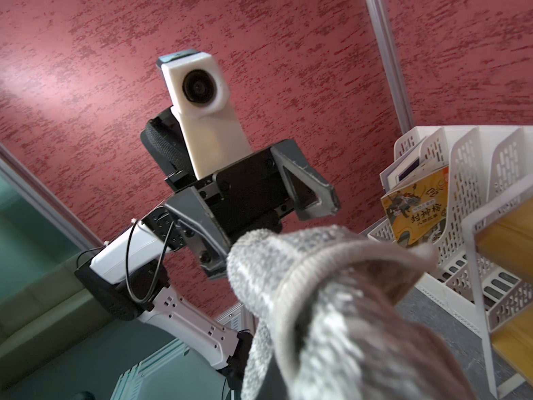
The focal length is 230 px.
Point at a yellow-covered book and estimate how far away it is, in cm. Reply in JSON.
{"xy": [414, 205], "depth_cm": 53.6}
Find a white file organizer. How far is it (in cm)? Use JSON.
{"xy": [480, 160], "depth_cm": 51.2}
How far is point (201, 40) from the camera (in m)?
0.587
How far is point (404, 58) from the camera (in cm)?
68.5
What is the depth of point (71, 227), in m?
0.613
